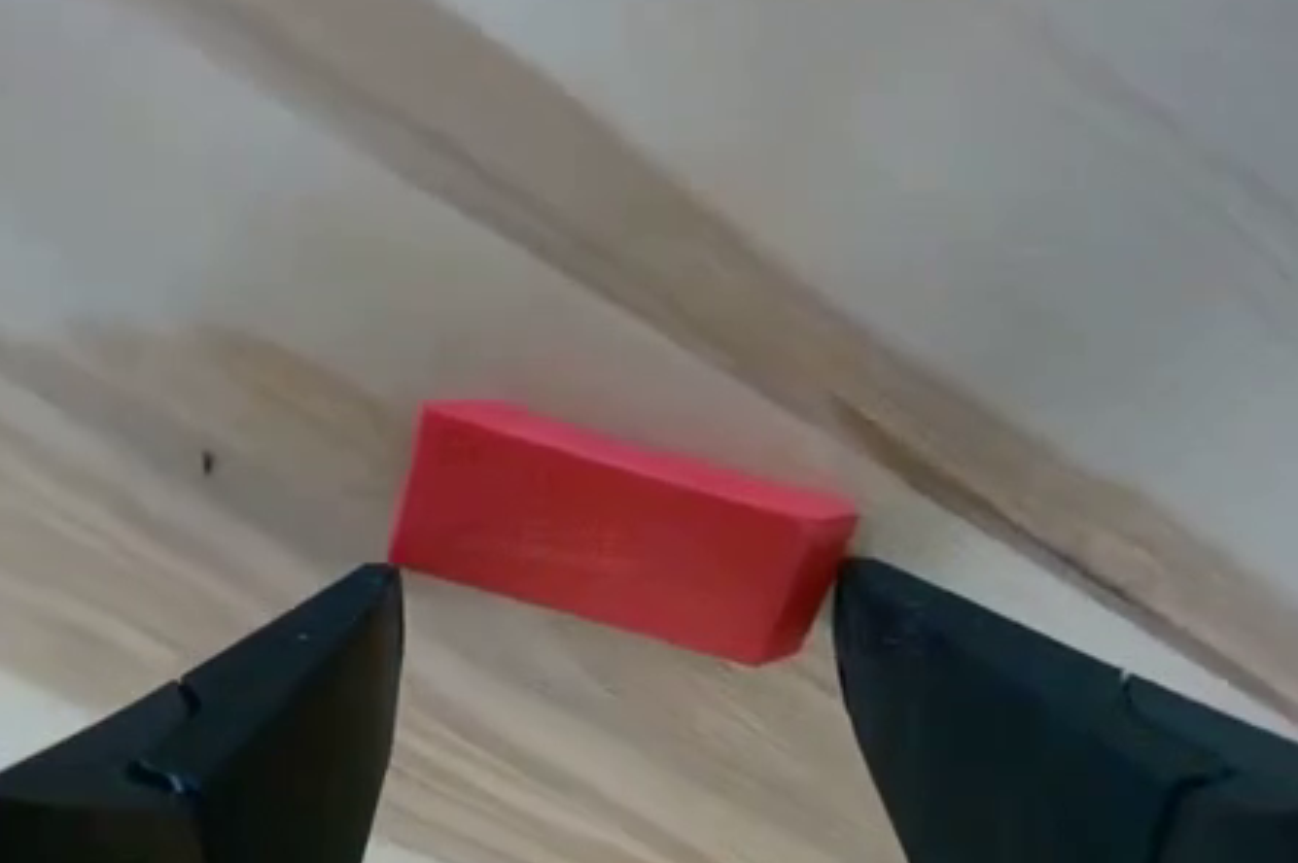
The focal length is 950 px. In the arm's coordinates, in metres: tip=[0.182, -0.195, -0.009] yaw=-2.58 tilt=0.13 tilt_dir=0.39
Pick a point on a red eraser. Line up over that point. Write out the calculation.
Red eraser: at (616, 537)
Where the gripper would land: (621, 607)
Offset right in the image ≈ -0.001 m
Offset up in the image ≈ 0.012 m
Image right, in the arm's axes = (cos(yaw), sin(yaw)) = (cos(-2.58), sin(-2.58)) = (-0.846, -0.533)
Image up, in the arm's axes = (-sin(yaw), cos(yaw)) = (0.533, -0.846)
Move = offset right × image right + offset up × image up = -0.001 × (-0.846, -0.533) + 0.012 × (0.533, -0.846) = (0.007, -0.010) m
Goal = tip + move = (0.182, -0.195) + (0.007, -0.010) = (0.189, -0.205) m
Distance to move = √(0.007² + (-0.010)²) = 0.012 m
Lined up before moving (within 0.02 m)? 0.012 < 0.02, so yes
